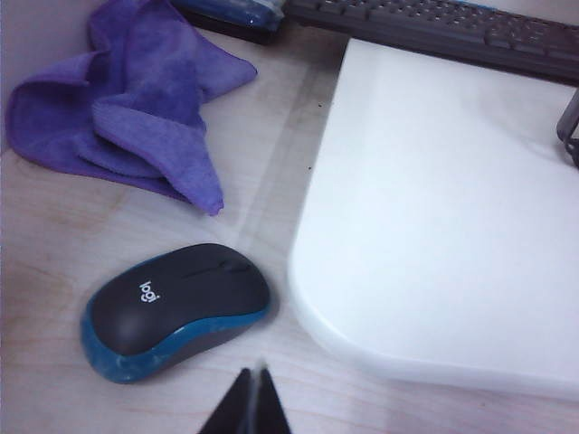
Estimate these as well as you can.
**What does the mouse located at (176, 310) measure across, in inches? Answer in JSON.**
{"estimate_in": 2.2}

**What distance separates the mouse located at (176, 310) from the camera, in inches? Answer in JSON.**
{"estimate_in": 7.8}

